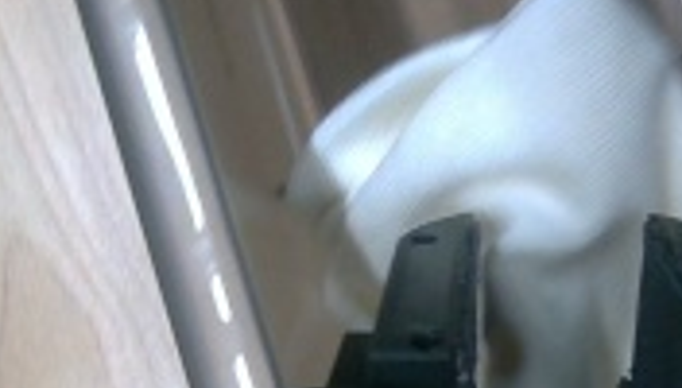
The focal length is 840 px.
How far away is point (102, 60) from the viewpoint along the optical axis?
0.096 metres

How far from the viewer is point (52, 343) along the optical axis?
0.573ft

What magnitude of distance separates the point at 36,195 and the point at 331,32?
6.8 centimetres

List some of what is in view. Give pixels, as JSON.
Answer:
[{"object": "small white cloth", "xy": [567, 137]}]

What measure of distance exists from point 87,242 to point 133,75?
0.293ft

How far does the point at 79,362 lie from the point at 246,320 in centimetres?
9.5

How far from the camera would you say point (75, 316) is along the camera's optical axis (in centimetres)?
17.5

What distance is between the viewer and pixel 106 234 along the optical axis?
17.7 cm

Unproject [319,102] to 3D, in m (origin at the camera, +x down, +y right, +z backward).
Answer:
(-0.018, -0.004, -0.174)

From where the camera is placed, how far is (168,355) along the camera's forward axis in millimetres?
171

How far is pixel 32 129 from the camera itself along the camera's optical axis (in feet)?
0.599

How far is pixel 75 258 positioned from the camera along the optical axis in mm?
177

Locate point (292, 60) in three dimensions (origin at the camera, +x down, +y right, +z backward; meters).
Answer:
(-0.027, -0.009, -0.177)

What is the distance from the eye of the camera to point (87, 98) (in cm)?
18.2
